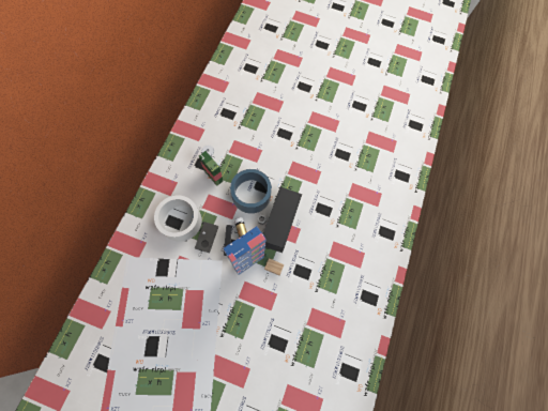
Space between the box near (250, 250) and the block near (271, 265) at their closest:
11 millimetres
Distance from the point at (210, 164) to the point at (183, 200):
102 millimetres
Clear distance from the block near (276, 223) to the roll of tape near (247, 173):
15 millimetres
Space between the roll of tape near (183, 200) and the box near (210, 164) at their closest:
71 millimetres
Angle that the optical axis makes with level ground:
72 deg
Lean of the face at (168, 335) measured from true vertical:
90 deg
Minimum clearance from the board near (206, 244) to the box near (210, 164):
94 millimetres
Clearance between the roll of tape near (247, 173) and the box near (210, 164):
29 millimetres
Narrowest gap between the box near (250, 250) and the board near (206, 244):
57 millimetres
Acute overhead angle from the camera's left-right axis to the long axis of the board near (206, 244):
74 deg
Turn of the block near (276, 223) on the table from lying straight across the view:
71 deg
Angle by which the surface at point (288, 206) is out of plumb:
90 deg
